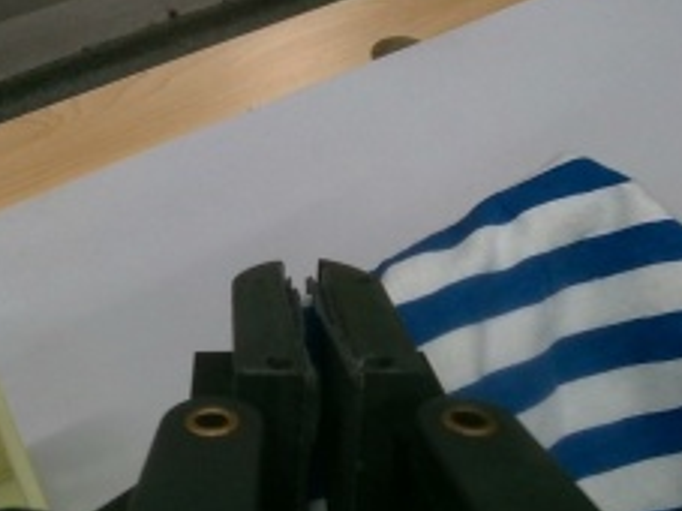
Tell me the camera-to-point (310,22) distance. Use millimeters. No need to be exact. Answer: 527 mm, roughly.
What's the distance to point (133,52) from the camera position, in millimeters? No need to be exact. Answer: Approximately 1410 mm.
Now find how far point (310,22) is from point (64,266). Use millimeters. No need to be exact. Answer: The distance is about 295 mm.
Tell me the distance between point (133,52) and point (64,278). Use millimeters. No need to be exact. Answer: Looks like 1212 mm.
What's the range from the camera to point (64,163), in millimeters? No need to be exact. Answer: Depth: 410 mm.
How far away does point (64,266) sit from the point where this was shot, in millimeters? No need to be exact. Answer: It's about 340 mm away.
